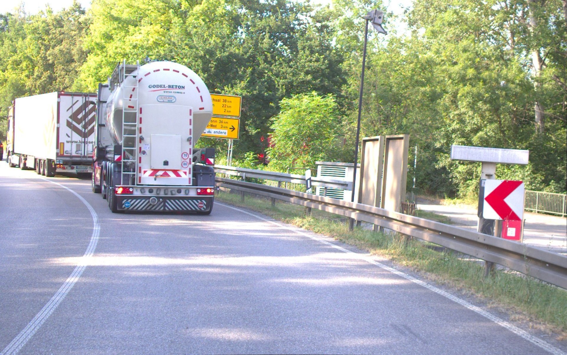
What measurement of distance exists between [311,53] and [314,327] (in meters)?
46.1

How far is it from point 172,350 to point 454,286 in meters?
5.07

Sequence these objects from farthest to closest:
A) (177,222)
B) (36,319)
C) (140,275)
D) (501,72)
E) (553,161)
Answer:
1. (553,161)
2. (501,72)
3. (177,222)
4. (140,275)
5. (36,319)

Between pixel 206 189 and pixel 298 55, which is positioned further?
pixel 298 55

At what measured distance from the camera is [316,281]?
1236 centimetres

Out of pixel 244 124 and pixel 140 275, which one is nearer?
pixel 140 275

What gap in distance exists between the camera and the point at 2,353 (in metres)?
7.60

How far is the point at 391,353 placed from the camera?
25.9 feet

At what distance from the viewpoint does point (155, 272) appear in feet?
42.0

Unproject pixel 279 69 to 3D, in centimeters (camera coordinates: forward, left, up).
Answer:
(5493, 13, 565)

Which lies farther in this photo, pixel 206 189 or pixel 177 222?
pixel 206 189

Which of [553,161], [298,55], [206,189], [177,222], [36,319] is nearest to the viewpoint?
[36,319]

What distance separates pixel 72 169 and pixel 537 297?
3817 cm

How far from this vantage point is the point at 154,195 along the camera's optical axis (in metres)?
24.3

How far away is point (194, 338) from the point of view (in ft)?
27.4

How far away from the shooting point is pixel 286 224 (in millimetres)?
22691

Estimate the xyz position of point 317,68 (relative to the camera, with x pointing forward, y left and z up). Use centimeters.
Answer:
(5467, -195, 563)

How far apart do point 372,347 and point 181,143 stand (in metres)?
16.8

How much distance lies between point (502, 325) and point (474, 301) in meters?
1.61

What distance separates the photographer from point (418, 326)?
9.22 metres

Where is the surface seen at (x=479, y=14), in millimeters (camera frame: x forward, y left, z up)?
(51113, -10015, 7974)

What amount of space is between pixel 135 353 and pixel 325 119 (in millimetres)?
37445

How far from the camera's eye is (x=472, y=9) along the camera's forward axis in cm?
5923
